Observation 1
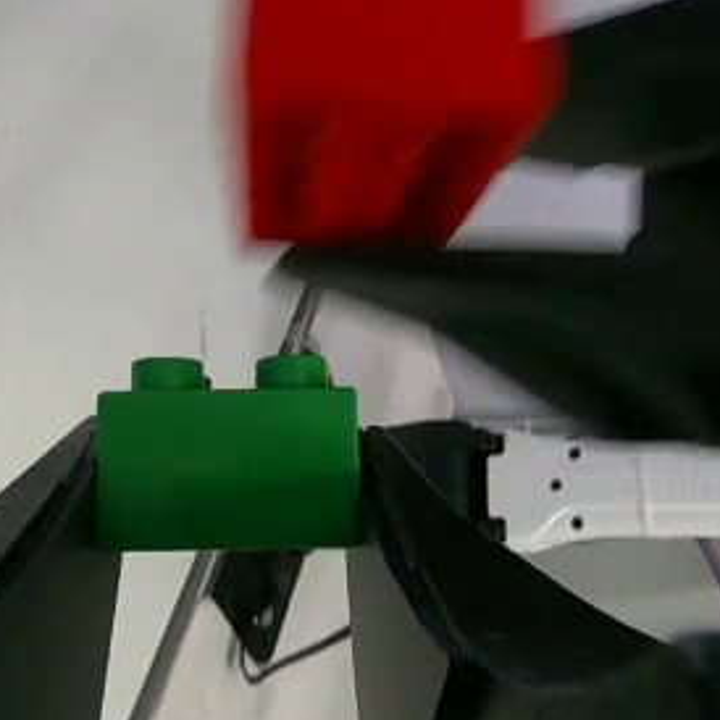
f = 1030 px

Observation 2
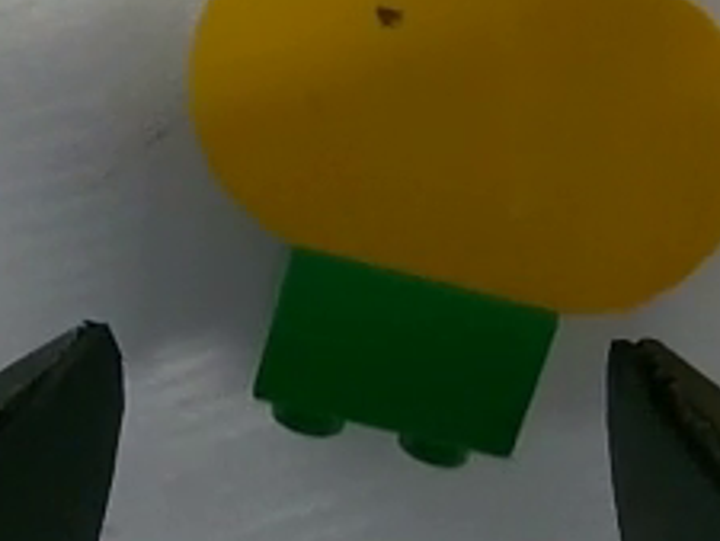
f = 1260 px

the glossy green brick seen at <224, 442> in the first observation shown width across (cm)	2
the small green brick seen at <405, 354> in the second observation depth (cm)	15
